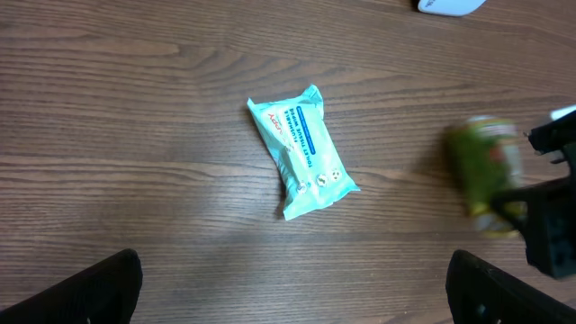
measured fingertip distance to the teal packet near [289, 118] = 20.6 cm
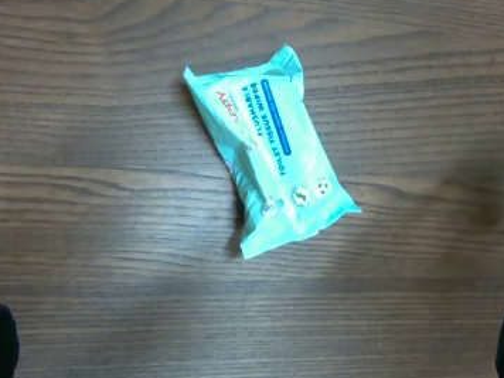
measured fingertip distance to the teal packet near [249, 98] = 20.6 cm
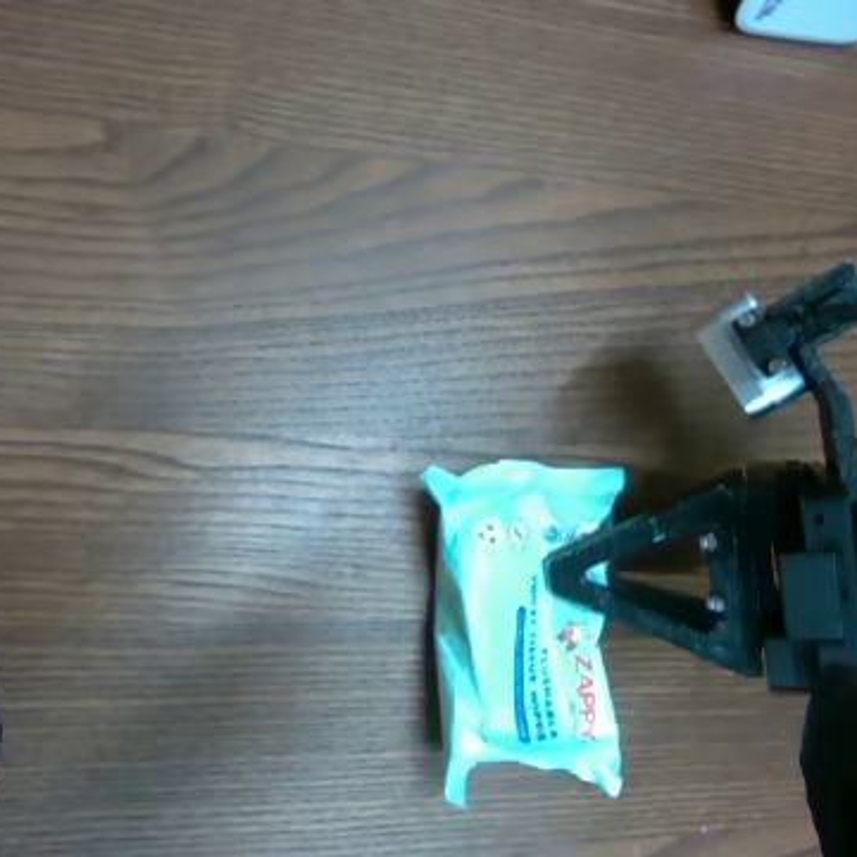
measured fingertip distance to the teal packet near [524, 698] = 20.5 cm
